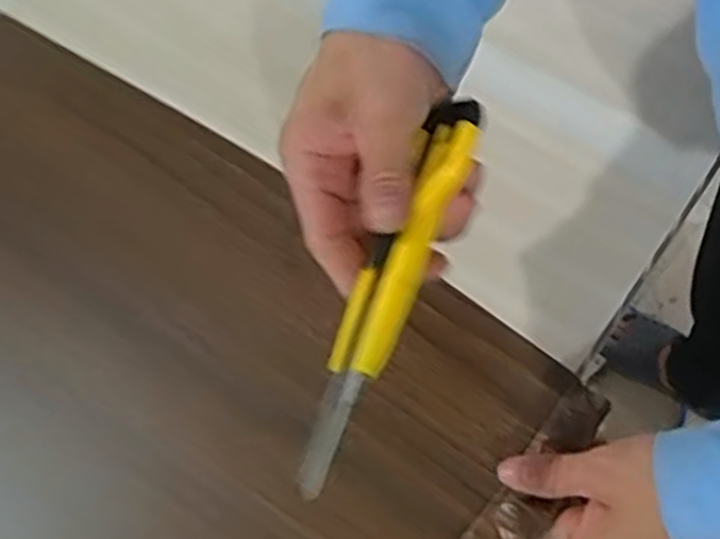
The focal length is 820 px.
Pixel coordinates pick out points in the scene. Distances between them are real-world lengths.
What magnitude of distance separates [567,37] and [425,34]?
0.229 metres

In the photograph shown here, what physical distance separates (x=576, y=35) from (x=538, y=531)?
13.70 inches

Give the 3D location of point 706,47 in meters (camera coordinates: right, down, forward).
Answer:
(0.184, -0.119, 0.409)

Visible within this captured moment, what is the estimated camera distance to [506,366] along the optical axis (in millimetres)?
465

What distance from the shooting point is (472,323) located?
1.564 ft

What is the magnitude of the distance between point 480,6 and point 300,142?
4.18 inches

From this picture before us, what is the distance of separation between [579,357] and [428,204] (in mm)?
157

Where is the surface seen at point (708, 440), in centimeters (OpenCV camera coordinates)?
(16.7, 8.3, 36.5)

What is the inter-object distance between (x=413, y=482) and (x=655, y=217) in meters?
0.223

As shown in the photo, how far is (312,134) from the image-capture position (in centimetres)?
38.4

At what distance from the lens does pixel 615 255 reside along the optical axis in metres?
0.489

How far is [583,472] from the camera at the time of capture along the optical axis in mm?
393

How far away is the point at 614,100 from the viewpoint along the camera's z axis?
544 mm

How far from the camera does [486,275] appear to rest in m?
0.494

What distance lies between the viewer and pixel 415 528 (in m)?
0.435

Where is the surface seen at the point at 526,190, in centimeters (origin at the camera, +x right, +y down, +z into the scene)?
(10.9, -5.0, 51.5)

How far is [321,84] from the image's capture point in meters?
0.378
